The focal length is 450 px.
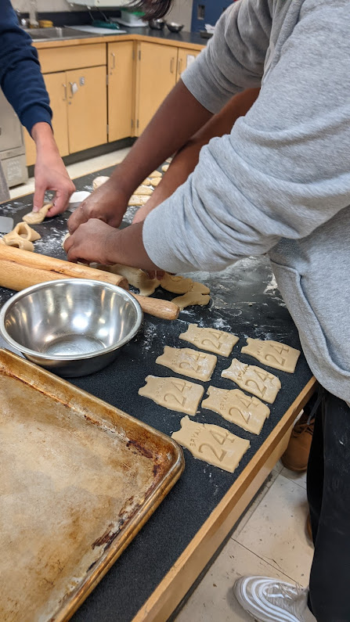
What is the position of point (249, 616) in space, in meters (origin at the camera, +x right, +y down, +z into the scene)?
(0.21, 0.87, 1.29)

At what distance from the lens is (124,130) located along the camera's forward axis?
4562mm

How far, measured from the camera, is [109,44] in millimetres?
3938

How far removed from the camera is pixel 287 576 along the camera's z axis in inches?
54.5

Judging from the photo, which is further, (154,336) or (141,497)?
(154,336)

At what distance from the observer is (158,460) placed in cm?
69

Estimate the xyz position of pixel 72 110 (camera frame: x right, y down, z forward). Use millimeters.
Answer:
(-879, -1717, 3893)

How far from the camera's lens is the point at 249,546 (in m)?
1.46

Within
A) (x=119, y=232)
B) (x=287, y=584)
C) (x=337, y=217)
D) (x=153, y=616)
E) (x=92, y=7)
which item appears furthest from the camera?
(x=92, y=7)

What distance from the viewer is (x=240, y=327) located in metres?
1.08

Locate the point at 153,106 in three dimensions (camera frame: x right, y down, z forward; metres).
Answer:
(-0.21, -1.97, 4.38)

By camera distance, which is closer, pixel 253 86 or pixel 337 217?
pixel 337 217

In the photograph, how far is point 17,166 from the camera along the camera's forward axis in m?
3.58

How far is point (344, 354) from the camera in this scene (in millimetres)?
737

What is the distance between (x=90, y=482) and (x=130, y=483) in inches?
2.3

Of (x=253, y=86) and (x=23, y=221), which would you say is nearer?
(x=253, y=86)

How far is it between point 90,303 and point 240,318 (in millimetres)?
364

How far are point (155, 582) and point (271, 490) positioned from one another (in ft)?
3.85

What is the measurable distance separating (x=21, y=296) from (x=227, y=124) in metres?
0.77

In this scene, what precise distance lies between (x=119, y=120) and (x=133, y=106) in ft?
0.76

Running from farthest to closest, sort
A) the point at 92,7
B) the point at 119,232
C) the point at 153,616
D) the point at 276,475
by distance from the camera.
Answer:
the point at 92,7
the point at 276,475
the point at 119,232
the point at 153,616

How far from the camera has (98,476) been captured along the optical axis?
0.66m

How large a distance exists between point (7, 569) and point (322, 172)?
62 cm
